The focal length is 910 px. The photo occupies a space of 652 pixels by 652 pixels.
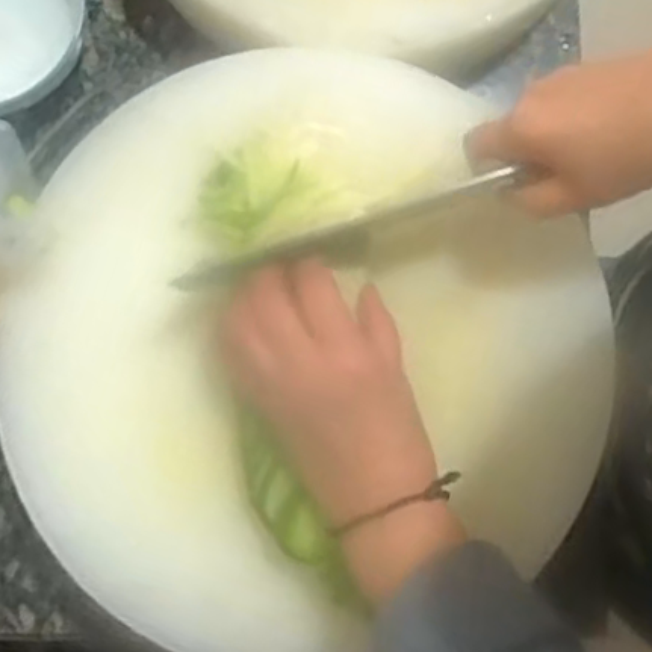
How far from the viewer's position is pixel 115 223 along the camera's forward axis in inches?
22.23

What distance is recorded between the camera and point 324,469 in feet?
1.598

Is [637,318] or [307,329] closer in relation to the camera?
[307,329]

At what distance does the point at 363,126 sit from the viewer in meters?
0.570

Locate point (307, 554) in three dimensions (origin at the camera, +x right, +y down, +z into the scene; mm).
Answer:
(-10, 123, 529)

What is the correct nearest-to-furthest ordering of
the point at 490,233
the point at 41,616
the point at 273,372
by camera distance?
1. the point at 273,372
2. the point at 490,233
3. the point at 41,616

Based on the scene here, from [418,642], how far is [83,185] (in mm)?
324

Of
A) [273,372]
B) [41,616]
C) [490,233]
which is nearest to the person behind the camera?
[273,372]

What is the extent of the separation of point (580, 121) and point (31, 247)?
33.1 centimetres

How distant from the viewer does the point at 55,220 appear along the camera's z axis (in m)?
0.558

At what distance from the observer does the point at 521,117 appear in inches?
17.83

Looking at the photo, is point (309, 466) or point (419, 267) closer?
point (309, 466)

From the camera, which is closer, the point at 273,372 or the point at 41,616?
the point at 273,372

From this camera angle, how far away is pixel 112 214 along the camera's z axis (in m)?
0.564

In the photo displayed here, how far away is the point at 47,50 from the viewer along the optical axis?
651 millimetres

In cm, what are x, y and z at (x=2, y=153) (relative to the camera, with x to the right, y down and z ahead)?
(-20.0, -10.6, 55.2)

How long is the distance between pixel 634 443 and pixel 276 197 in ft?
0.800

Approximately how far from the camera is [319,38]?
0.572m

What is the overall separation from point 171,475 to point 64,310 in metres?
0.119

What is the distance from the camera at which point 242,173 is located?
562mm

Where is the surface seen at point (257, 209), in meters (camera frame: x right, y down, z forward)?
(-0.041, -0.071, 0.546)

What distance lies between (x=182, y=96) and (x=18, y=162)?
4.33 inches

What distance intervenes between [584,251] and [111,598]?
1.135 feet
